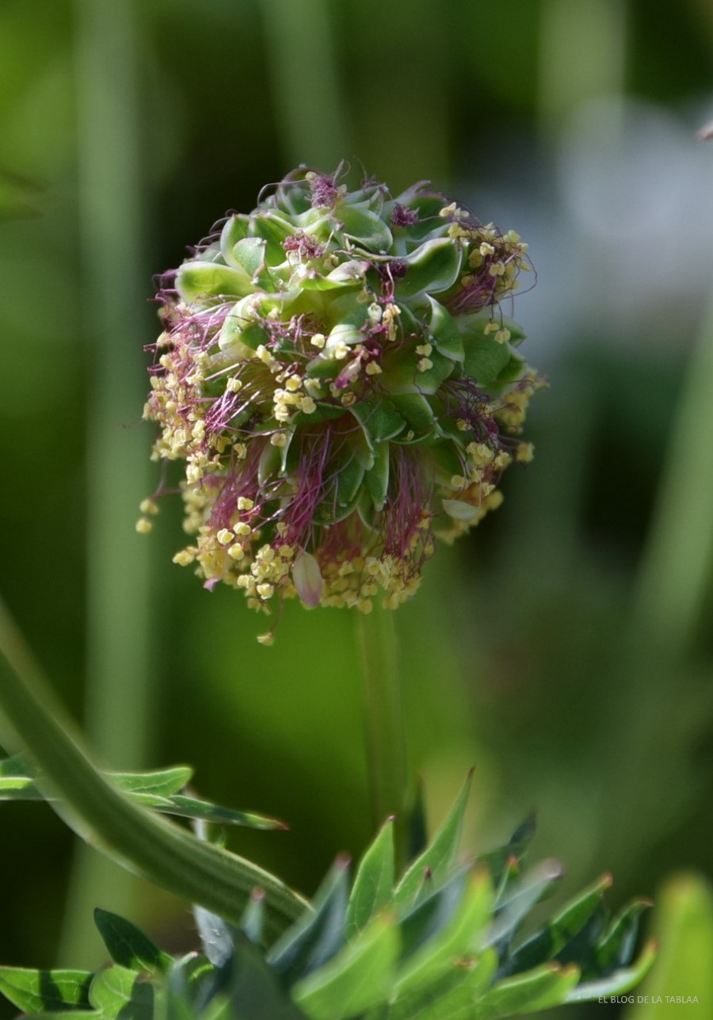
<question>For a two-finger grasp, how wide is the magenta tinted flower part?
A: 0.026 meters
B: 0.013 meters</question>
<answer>B</answer>
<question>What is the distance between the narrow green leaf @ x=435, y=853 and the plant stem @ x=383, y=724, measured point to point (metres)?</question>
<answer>0.008 meters.</answer>
